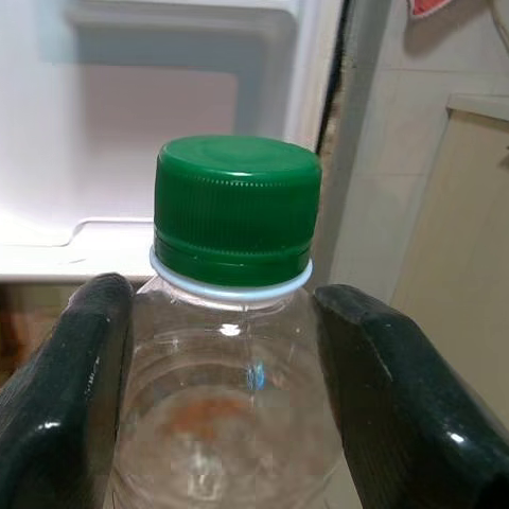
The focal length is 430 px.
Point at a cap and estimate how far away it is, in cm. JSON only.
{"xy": [237, 207], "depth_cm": 6.7}
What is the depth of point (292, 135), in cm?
41.7
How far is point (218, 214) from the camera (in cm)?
6.8
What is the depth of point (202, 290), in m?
0.078
